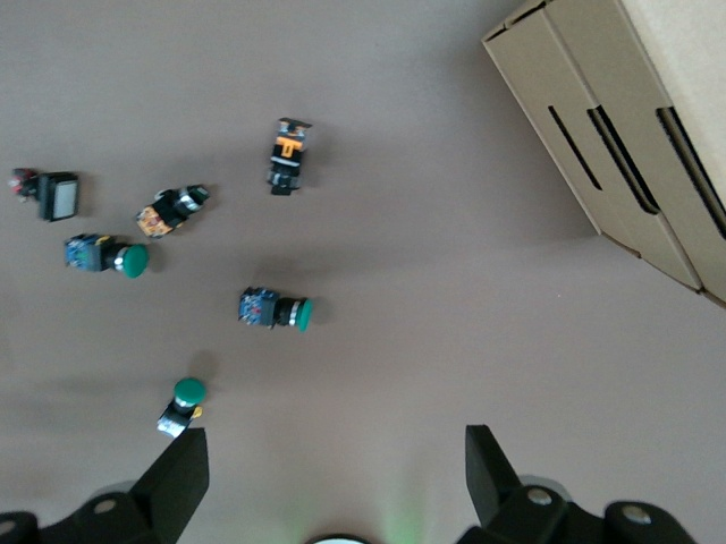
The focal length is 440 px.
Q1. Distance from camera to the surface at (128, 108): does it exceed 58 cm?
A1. no

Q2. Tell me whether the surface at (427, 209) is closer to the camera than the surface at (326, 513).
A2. yes

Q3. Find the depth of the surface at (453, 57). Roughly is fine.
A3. roughly 42 cm

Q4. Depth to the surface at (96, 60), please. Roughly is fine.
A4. roughly 44 cm

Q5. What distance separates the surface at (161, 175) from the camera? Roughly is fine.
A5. roughly 48 cm

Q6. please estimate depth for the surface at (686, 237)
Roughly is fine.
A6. roughly 29 cm

